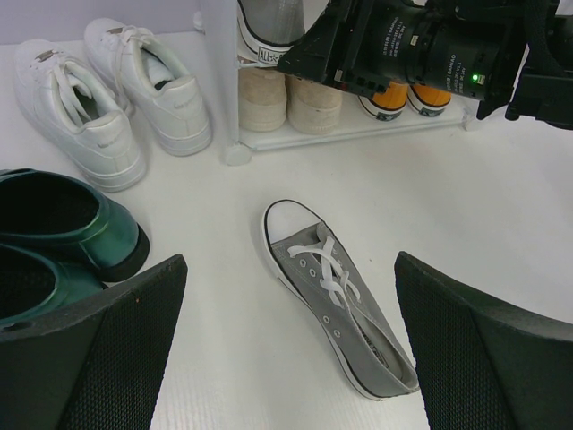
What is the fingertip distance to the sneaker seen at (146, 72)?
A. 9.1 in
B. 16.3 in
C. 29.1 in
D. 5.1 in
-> B. 16.3 in
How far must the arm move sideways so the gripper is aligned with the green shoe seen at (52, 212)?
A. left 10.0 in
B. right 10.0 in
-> A. left 10.0 in
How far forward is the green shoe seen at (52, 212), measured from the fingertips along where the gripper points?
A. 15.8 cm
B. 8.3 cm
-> A. 15.8 cm
